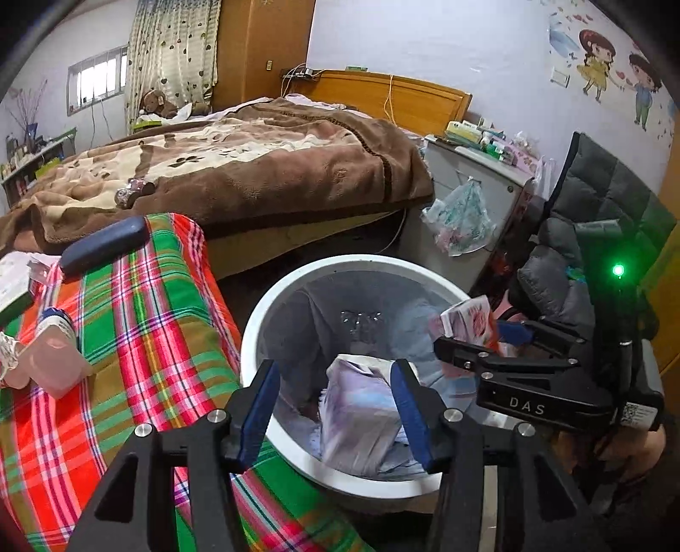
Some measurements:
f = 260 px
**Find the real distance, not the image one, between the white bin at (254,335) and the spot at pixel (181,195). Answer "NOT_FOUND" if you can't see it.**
46.6 centimeters

